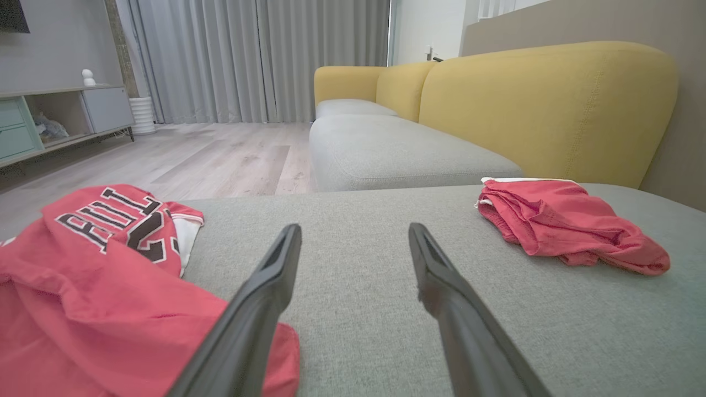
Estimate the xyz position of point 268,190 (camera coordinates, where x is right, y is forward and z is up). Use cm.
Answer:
(-46.0, 146.5, 10.9)

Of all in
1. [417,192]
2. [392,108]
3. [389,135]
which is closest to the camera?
[417,192]

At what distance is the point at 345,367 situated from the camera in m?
0.185

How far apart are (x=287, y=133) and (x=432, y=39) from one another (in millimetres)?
1662

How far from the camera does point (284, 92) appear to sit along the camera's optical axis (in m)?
3.489

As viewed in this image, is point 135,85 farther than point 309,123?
No

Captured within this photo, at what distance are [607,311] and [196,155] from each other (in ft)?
7.852

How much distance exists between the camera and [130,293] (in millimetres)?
168

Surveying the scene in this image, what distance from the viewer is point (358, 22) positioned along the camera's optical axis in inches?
129.27

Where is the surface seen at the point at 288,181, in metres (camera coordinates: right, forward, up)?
(-0.384, 1.602, 0.175)

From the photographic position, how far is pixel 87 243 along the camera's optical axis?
0.232m

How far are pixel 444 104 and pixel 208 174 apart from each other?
144.2 centimetres

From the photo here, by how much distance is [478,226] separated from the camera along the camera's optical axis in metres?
0.347

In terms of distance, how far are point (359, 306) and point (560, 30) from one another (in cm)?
141.1

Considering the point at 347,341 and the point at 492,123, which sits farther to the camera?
the point at 492,123

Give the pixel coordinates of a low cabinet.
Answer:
[50, 121]

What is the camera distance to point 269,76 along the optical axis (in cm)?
339.0

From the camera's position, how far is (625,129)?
663mm
